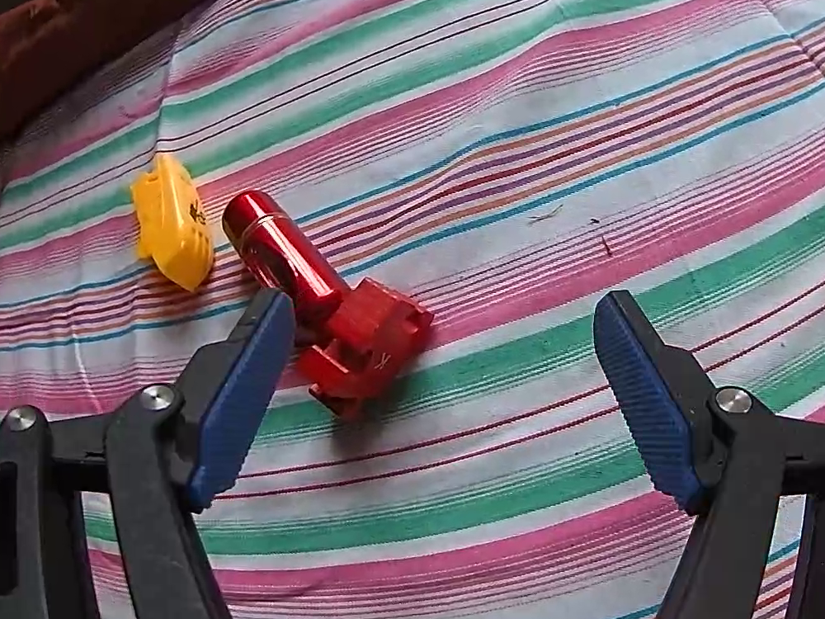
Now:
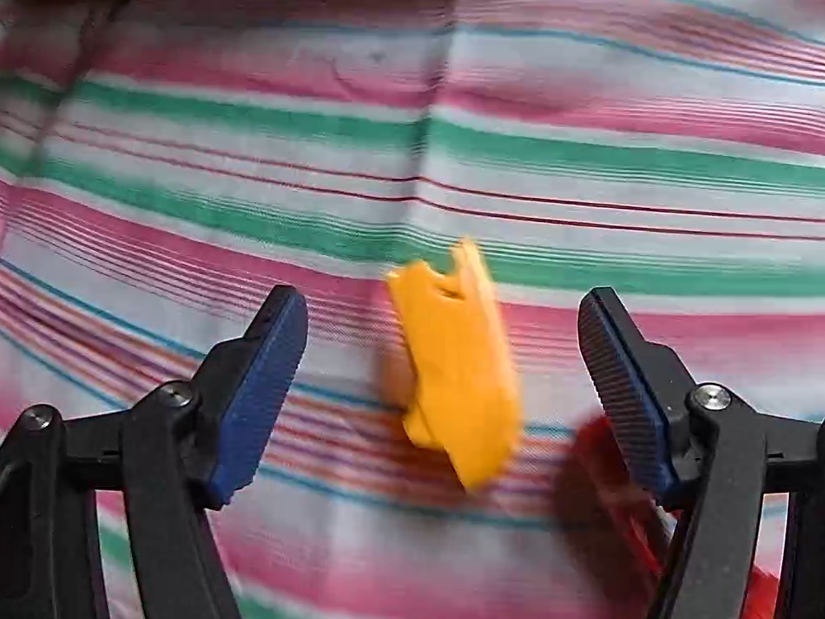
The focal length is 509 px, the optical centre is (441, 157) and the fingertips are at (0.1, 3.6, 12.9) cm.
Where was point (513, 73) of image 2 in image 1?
[203, 60]
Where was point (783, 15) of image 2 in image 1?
out of view
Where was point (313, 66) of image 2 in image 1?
[113, 115]
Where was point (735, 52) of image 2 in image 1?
out of view
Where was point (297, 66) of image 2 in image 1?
[106, 119]
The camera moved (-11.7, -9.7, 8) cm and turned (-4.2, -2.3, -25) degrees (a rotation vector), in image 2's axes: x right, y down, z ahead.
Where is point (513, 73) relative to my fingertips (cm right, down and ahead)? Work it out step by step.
In image 1: (203, 60)
Lens distortion: too large to triangulate
Estimated depth: about 19.5 cm
Right of the camera = (x - centre x) * depth / focal length = (513 - 441) * 19.5 / 509 = 2.8 cm
Down from the camera = (y - centre y) * depth / focal length = (73 - 157) * 19.5 / 509 = -3.2 cm
From the fingertips = (right, down, depth) - fingertips = (2.8, -3.2, 19.5) - (0.1, 3.6, 12.9) = (2.7, -6.8, 6.6) cm
Between the fingers? no
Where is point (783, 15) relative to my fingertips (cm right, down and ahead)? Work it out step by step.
In image 1: out of view, so can't triangulate
Estimated depth: about 20.5 cm
Right of the camera: about 17.1 cm
Down from the camera: about -7.1 cm
From the fingertips = (right, down, depth) - fingertips = (17.1, -7.1, 20.5) - (0.1, 3.6, 12.9) = (17.0, -10.7, 7.6) cm
Between the fingers? no
